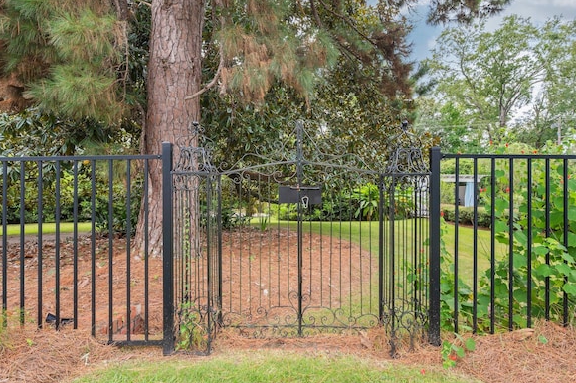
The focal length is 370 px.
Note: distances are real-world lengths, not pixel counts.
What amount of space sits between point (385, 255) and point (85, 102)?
10.3ft

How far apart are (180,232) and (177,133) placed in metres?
2.02

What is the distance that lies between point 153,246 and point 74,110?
1.76 metres

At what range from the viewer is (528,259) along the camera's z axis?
2585 mm

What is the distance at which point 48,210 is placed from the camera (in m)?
9.11

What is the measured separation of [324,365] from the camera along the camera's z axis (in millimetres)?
2328

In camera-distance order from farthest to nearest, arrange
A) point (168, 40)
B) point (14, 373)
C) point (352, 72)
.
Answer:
point (352, 72), point (168, 40), point (14, 373)

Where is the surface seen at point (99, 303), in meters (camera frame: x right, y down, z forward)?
(-1.81, 1.08, 3.68)

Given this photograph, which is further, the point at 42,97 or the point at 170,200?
the point at 42,97

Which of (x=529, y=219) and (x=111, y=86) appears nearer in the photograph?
(x=529, y=219)

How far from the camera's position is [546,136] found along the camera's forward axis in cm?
1963

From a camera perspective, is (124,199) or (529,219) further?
(124,199)

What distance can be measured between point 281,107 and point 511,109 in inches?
748

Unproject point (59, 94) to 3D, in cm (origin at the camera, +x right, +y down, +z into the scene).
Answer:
(-214, -91, 353)

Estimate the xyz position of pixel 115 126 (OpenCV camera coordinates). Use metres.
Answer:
(-2.36, -0.89, 5.19)

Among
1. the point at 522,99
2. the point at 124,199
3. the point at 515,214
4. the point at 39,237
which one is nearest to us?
the point at 39,237

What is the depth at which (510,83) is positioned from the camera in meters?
19.5

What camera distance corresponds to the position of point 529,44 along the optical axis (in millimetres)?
18802

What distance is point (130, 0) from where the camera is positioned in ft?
17.6

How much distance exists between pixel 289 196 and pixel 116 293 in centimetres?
225

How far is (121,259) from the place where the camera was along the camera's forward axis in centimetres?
501

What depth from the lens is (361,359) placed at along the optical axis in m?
2.44

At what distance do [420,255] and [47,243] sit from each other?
7.08 meters
